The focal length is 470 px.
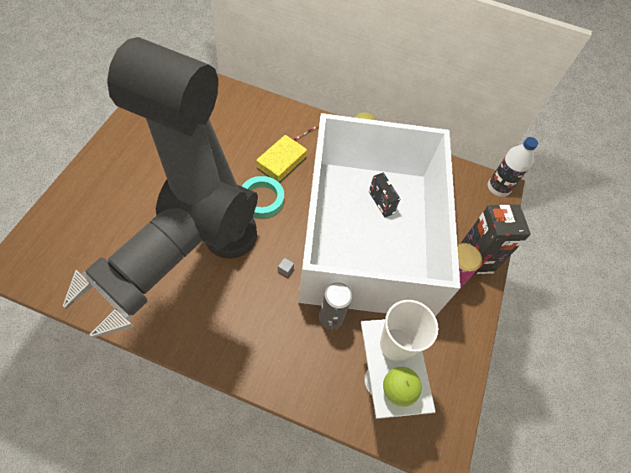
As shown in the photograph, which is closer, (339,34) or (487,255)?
(487,255)

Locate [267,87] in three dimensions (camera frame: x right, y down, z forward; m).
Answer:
(-0.181, -0.562, 1.776)

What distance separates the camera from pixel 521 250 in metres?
2.057

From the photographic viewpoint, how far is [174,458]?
60.92 inches

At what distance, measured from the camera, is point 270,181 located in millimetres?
1157

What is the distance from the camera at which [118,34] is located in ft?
8.253

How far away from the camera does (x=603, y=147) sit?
2407 mm

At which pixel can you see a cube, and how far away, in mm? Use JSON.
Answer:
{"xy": [286, 267], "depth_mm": 1042}

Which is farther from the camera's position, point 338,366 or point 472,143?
point 472,143

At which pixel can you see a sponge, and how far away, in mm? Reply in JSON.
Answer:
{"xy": [281, 159], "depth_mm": 1177}

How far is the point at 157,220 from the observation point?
0.656 meters

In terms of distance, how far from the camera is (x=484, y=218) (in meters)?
0.993

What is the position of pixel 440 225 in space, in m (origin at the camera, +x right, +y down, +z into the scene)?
(0.272, -0.024, 1.026)

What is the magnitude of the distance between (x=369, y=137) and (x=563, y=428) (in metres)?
1.332

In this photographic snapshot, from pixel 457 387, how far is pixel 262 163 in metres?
0.676

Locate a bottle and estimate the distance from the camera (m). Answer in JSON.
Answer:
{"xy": [512, 168], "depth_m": 1.132}

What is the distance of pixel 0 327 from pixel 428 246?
1559 mm

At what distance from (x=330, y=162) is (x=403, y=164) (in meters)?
0.186

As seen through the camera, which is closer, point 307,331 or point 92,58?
point 307,331

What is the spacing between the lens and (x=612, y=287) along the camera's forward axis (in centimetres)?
200.4
